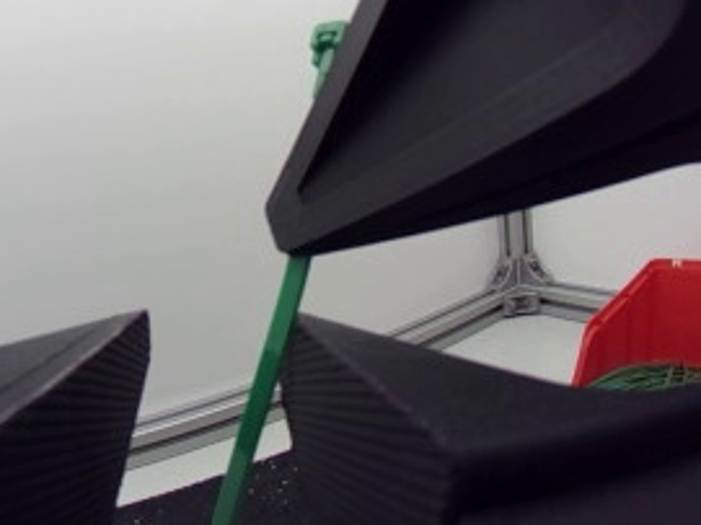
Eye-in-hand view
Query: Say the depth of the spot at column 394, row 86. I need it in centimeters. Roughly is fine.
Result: 9 cm.
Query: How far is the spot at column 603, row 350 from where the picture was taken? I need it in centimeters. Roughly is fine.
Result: 50 cm.
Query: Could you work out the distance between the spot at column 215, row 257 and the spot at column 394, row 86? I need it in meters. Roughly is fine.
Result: 0.57 m.
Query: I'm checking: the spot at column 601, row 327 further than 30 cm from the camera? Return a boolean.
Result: True
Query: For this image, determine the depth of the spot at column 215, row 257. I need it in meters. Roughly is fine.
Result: 0.63 m.
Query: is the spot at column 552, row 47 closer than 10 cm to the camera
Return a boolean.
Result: True
